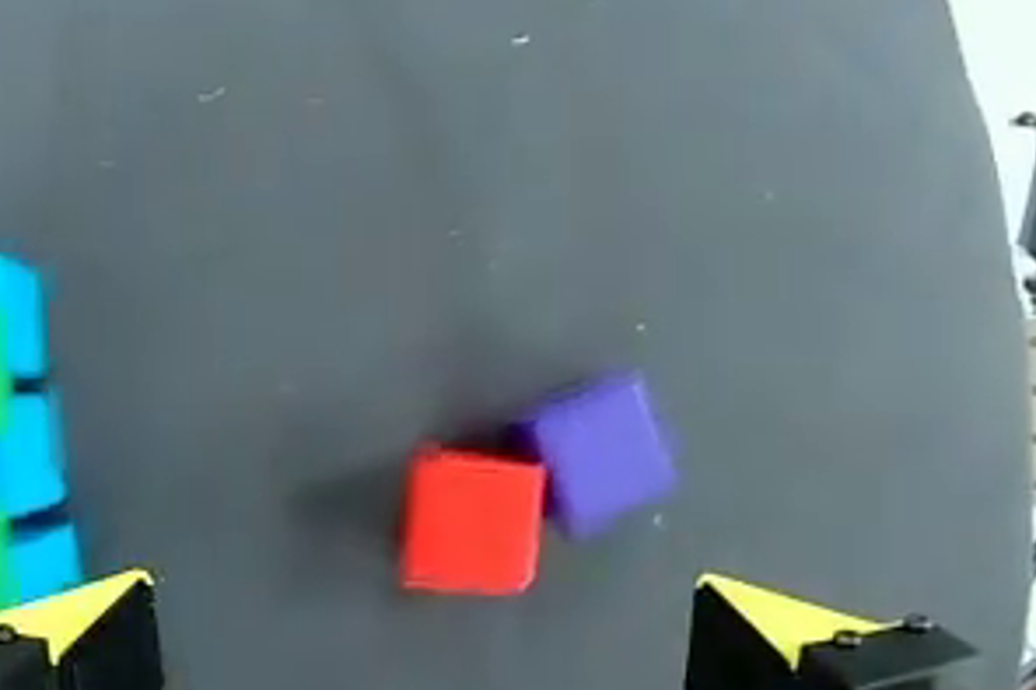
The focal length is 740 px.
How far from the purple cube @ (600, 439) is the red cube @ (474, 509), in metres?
0.035 meters
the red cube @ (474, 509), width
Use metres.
0.031 meters
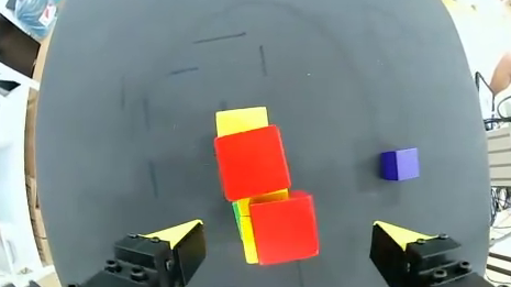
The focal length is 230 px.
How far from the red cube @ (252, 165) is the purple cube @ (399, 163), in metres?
0.167 meters
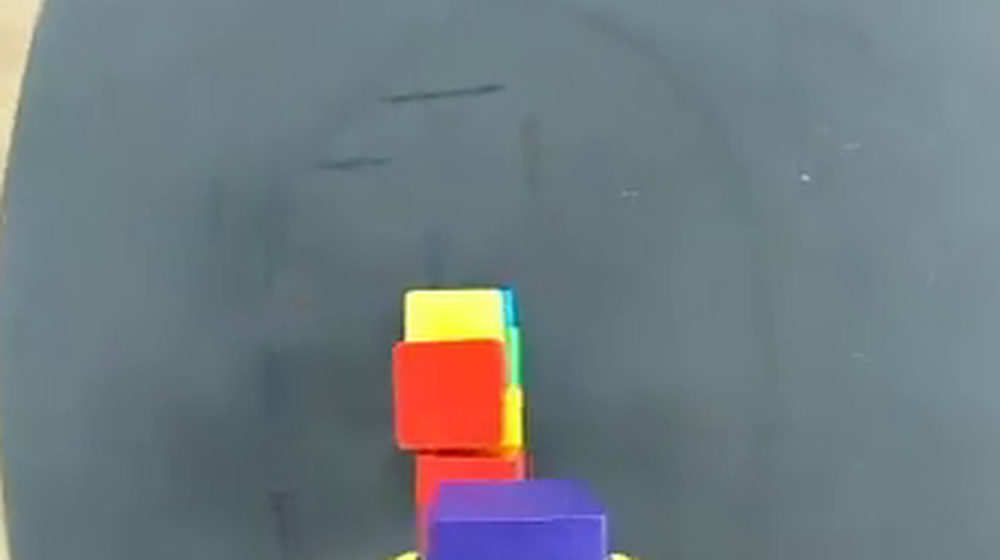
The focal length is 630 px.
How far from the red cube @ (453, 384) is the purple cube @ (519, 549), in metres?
0.081 meters
